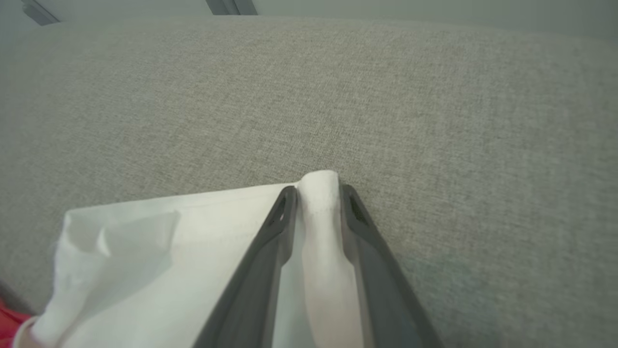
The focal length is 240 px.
So how far away from us is the surface at (554,108) in this picture?
=> About 9.8 centimetres from the camera.
Does the surface at (308,125) lie farther from the camera than the surface at (60,129)? (Y/N)
=> N
Could you estimate how far the surface at (200,167) is from the camera?
=> 11.5 centimetres from the camera.
Which is at a greater distance from the camera, the surface at (297,268) or the surface at (344,41)?
=> the surface at (344,41)
The surface at (213,79) is how far from the camera?
=> Close to 14.4 centimetres.
Distance of the surface at (554,108) relative to the surface at (308,125)?
=> Just about 10.7 centimetres.
What distance is there between the surface at (297,268) and the surface at (60,129)?
=> ~18.7 centimetres
